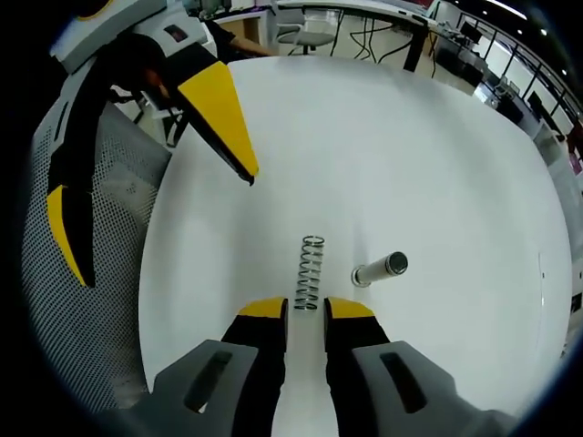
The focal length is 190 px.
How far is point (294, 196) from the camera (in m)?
0.158
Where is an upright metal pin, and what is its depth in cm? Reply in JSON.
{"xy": [383, 268], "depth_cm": 8.2}
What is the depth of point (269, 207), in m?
0.154
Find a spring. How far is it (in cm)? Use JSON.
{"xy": [310, 274], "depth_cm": 13.1}
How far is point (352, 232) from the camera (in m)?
0.144
